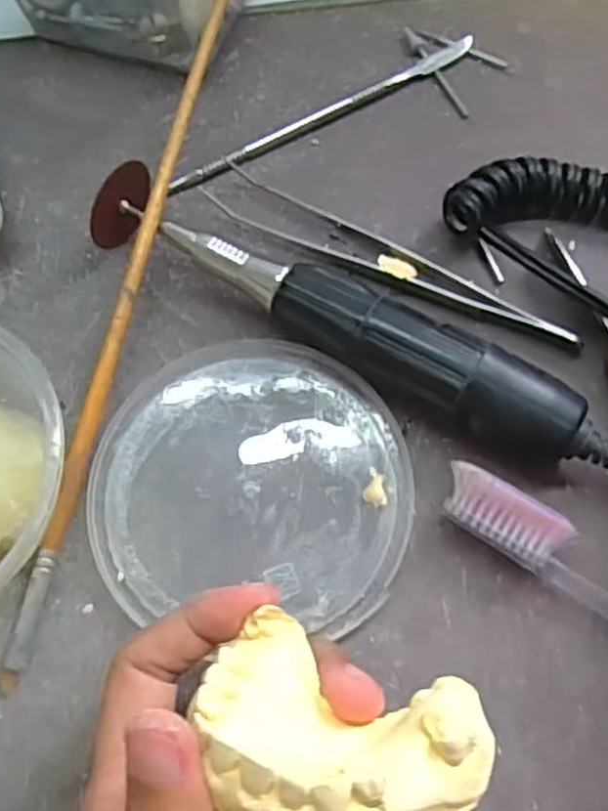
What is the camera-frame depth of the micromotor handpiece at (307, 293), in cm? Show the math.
Opposite edges: (96, 193), (573, 431)
Physical size across the view ≈ 18.1 cm
Size in the image = √((573 − 96)² + (431 − 193)²) = 533 px
Focal length ≈ 750 px
Distance from the camera = focal length × physical size ÷ size in the image = 750 × 18.1 ÷ 533 = 25.5 cm
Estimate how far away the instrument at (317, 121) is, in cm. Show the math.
Opposite edges: (170, 192), (473, 43)
Physical size across the view ≈ 13.3 cm
Size in the image = √((473 − 170)² + (192 − 43)²) = 338 px
Distance from the camera = focal length × physical size ÷ size in the image = 750 × 13.3 ÷ 338 = 29.5 cm
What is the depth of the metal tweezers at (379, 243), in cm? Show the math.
Opposite edges: (221, 158), (579, 346)
Physical size across the view ≈ 14.7 cm
Size in the image = √((579 − 221)² + (346 − 158)²) = 404 px
Distance from the camera = focal length × physical size ÷ size in the image = 750 × 14.7 ÷ 404 = 27.3 cm
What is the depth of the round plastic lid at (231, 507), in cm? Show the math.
Opposite edges: (87, 489), (416, 490)
Physical size across the view ≈ 11.0 cm
Size in the image = √((416 − 87)² + (490 − 489)²) = 329 px
Distance from the camera = focal length × physical size ÷ size in the image = 750 × 11.0 ÷ 329 = 25.1 cm
